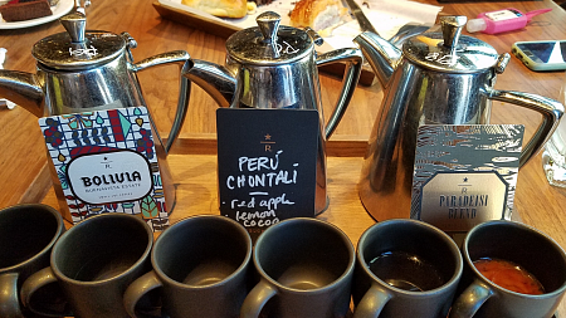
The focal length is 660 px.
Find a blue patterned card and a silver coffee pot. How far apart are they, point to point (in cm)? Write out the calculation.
Blue patterned card: at (107, 164), depth ~ 62.4 cm
Silver coffee pot: at (279, 77), depth ~ 59.2 cm
Offset across the image ~ 18.2 cm
Depth offset = 62.4 - 59.2 = 3.2 cm
Distance = sqrt(offset across the image**2 + depth offset**2) = sqrt(18.2**2 + 3.2**2) = 18.5 cm
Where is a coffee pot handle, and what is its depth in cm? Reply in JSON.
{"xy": [183, 88], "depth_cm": 67.0}
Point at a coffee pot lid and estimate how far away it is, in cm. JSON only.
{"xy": [450, 49], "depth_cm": 59.6}
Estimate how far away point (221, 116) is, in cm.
59.2
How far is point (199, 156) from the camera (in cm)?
79.6
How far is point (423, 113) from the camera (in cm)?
61.6
